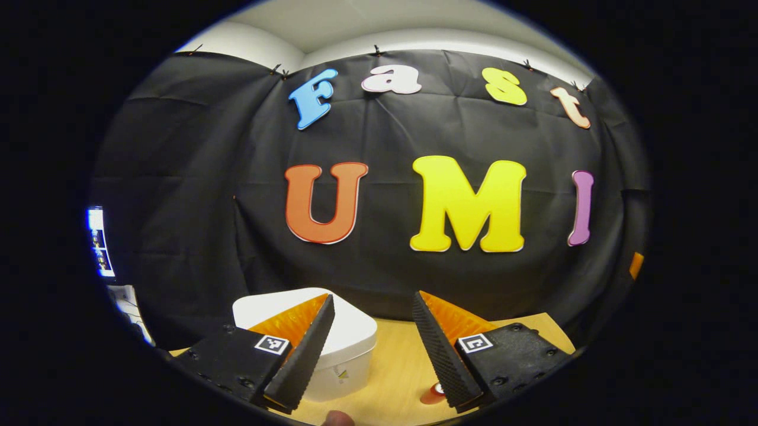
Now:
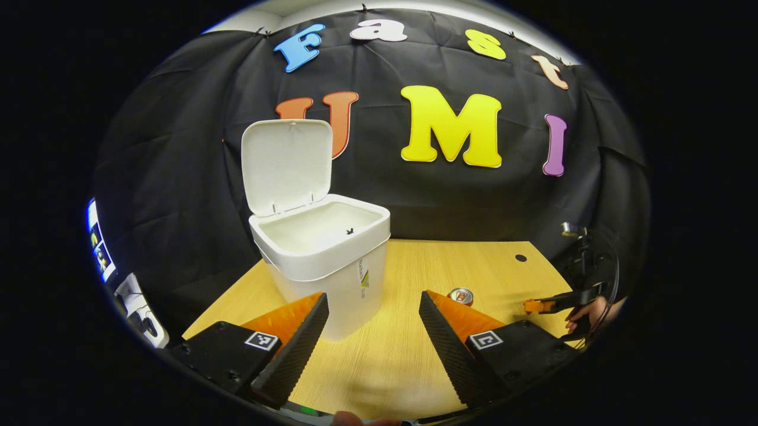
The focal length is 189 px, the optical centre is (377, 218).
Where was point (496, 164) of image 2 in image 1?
[517, 247]
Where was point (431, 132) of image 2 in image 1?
[445, 217]
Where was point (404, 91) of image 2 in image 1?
[416, 164]
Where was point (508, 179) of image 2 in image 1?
[529, 260]
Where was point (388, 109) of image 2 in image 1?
[398, 187]
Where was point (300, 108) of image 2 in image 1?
[308, 178]
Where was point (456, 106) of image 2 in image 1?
[475, 180]
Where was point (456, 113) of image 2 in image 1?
[474, 190]
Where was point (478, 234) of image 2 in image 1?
[492, 321]
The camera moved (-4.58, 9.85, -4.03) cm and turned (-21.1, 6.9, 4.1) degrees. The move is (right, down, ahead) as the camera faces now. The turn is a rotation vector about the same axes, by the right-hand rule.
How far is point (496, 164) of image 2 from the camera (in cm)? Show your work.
Match in image 1: (517, 247)
Lens distortion: too large to triangulate
Depth by eye ≈ 51.4 cm
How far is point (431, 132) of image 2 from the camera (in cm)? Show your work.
Match in image 1: (445, 217)
Lens distortion: too large to triangulate
Depth by eye ≈ 50.9 cm
